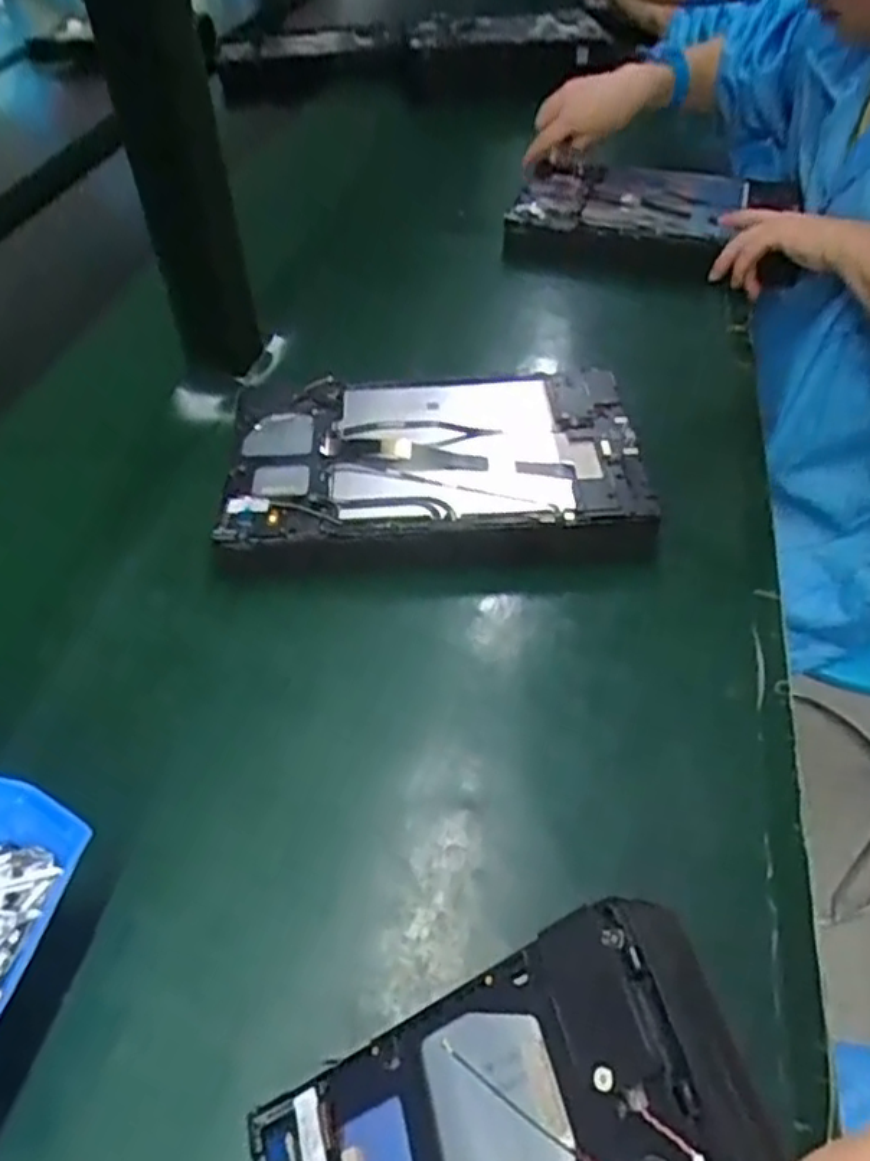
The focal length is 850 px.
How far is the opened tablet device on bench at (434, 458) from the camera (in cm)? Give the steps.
Opposite edges: (212, 528), (659, 511)
Physical span ≈ 26.8 cm
Apparent span = √((659 - 212)² + (528 - 511)²) = 447 px
Distance = focal length · physical span / apparent span = 850 · 26.8 / 447 = 51.0 cm
